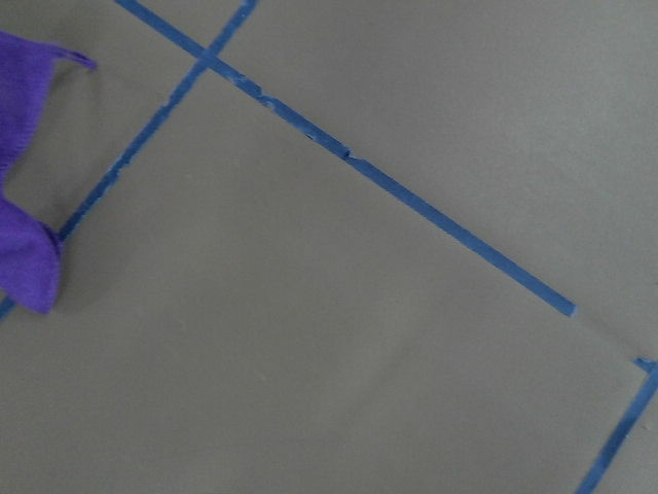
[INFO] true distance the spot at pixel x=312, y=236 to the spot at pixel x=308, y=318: 0.055 m
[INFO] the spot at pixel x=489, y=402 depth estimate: 0.318 m
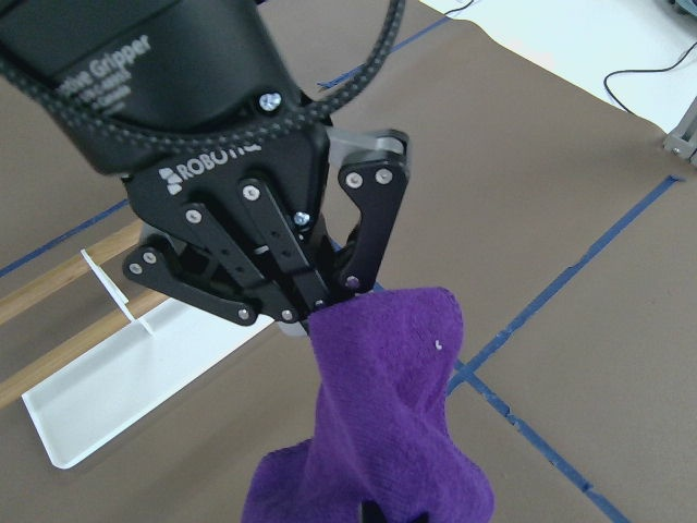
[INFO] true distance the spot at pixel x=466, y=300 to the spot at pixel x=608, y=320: 0.133 m
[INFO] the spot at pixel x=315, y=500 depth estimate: 0.152 m
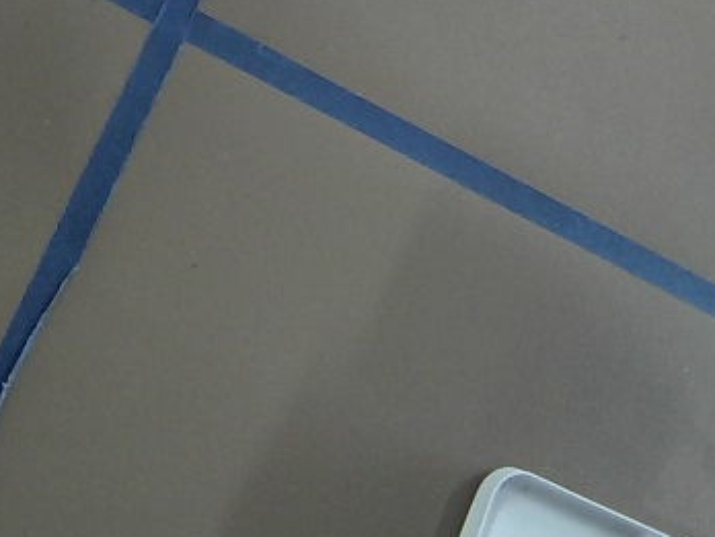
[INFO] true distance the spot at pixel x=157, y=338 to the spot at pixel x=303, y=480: 0.060 m
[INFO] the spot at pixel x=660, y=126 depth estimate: 0.327 m
